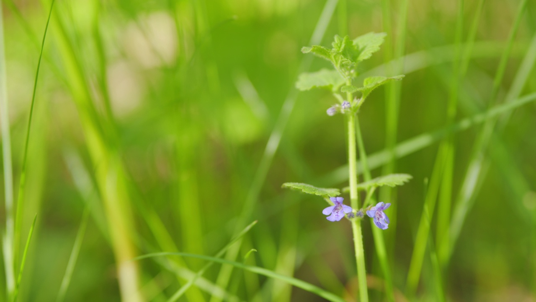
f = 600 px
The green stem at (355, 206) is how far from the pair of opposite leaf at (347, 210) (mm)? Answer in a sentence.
They're about 16 mm apart.
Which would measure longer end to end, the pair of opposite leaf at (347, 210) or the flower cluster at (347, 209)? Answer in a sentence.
The pair of opposite leaf is the bigger object.
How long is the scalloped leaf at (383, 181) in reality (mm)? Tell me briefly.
About 28 mm.
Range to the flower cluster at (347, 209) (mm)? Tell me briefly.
Approximately 212 mm.
